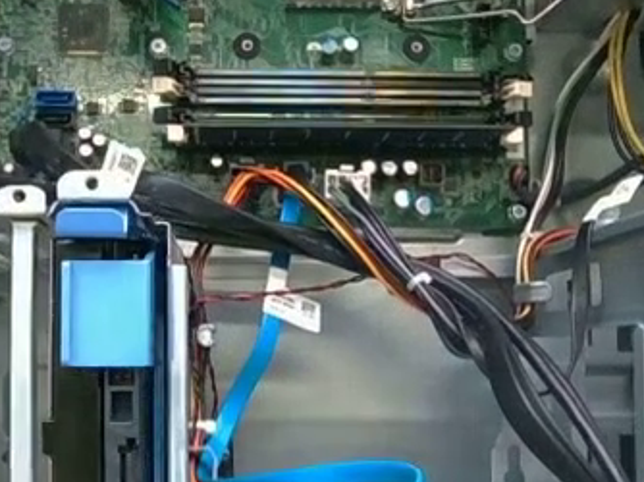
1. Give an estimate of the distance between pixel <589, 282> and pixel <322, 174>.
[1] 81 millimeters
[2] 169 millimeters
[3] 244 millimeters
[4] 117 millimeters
4
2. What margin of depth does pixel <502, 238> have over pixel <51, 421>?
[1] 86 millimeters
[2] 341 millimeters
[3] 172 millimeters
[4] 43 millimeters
3
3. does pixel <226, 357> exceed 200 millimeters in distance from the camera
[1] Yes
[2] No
1
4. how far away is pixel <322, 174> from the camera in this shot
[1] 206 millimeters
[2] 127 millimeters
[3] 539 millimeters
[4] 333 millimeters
4
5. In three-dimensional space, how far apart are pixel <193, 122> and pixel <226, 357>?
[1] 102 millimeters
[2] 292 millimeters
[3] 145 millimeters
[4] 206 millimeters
1
